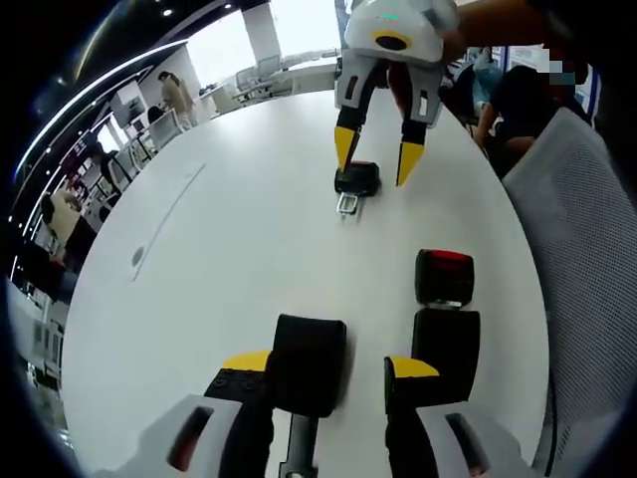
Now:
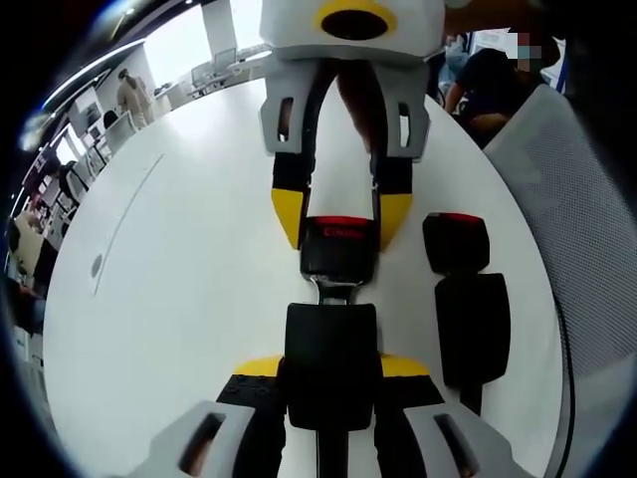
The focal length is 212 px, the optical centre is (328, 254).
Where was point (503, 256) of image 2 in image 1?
[496, 293]
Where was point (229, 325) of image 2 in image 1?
[247, 316]
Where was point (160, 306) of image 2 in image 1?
[194, 293]
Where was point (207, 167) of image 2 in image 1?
[247, 181]
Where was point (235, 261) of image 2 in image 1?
[260, 268]
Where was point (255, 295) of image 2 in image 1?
[270, 297]
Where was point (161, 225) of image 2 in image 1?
[203, 227]
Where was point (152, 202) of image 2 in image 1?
[197, 205]
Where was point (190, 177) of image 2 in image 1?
[232, 188]
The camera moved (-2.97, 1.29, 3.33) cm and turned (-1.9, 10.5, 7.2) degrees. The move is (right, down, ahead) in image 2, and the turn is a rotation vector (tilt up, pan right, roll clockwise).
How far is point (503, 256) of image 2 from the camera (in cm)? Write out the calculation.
In image 1: (496, 293)
Lens distortion: too large to triangulate
Depth by eye ~ 15.6 cm
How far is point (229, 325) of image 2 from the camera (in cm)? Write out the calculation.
In image 1: (247, 316)
Lens distortion: too large to triangulate
Depth by eye ~ 14.0 cm
